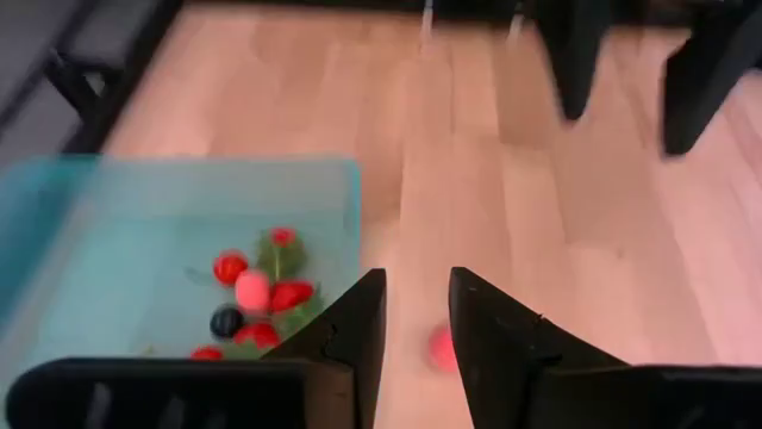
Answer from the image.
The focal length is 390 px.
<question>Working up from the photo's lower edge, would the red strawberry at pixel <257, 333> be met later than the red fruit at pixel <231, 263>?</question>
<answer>No.</answer>
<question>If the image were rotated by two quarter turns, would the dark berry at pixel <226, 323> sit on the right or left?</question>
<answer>Right.</answer>
